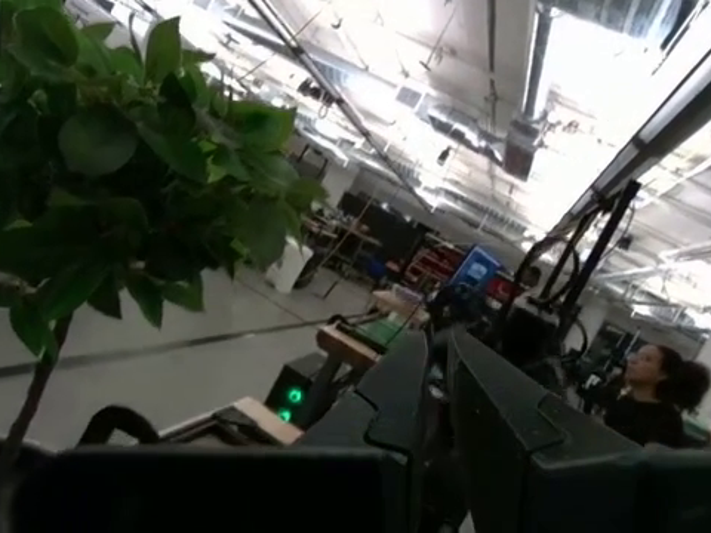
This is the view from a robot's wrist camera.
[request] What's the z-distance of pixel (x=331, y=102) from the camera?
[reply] 552.7 cm
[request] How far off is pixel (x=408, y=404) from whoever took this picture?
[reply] 6.9 cm
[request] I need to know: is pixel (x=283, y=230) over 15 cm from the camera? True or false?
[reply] true
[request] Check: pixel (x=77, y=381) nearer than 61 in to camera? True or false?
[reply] false
